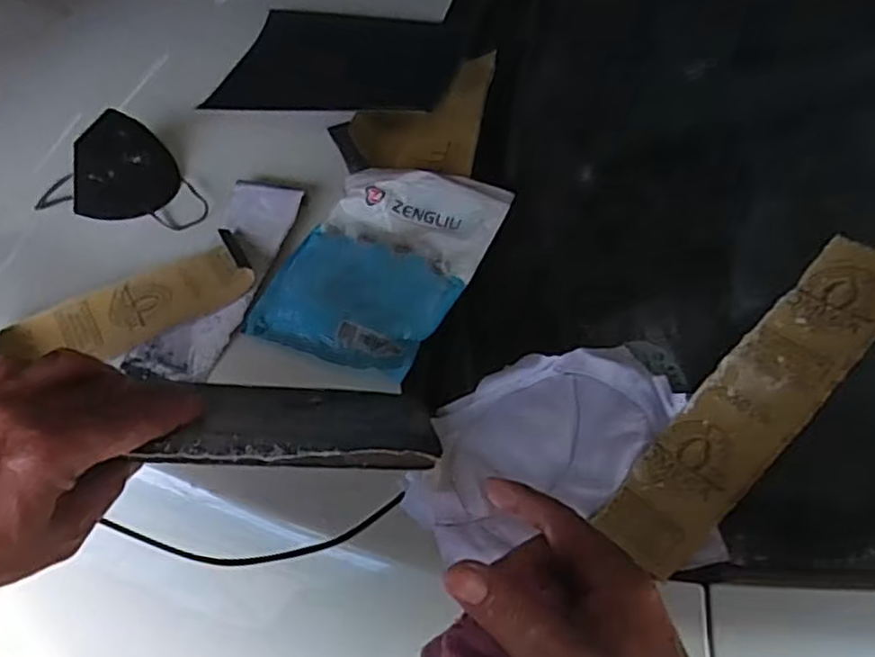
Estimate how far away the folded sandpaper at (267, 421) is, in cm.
41.1
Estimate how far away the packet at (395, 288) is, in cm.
61.7
